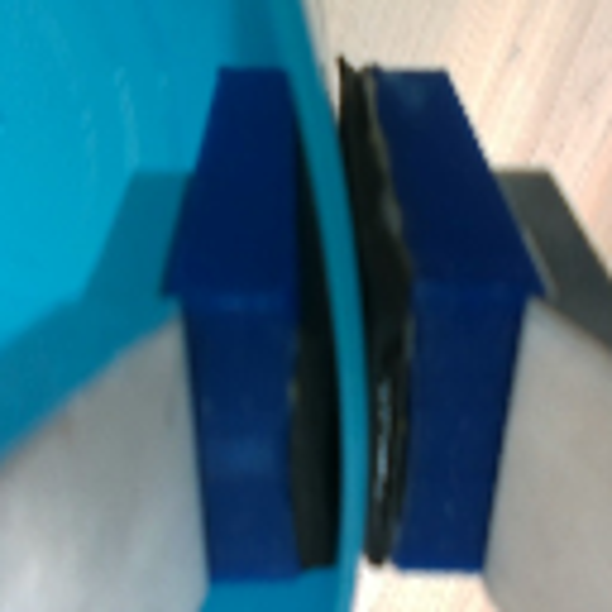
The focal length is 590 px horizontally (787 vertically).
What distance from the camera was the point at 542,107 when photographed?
313 millimetres

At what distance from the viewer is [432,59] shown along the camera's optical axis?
0.303m

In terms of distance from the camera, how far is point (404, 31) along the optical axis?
0.299 metres

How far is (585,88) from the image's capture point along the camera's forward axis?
31.2cm

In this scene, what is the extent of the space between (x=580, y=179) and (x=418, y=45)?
0.106 m

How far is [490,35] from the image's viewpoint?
11.89 inches

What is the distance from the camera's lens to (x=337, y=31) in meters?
0.295

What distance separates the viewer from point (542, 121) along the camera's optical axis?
1.032 ft

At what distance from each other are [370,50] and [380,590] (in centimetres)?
24.5

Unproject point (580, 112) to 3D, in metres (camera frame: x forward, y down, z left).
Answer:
(0.314, -0.076, -0.145)

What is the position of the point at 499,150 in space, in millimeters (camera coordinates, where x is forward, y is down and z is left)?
(317, -62, -103)

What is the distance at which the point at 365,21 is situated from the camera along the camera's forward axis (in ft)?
0.973

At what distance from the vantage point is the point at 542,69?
0.308 m

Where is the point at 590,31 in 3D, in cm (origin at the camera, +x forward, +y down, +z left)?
(30.5, -10.5, -14.5)
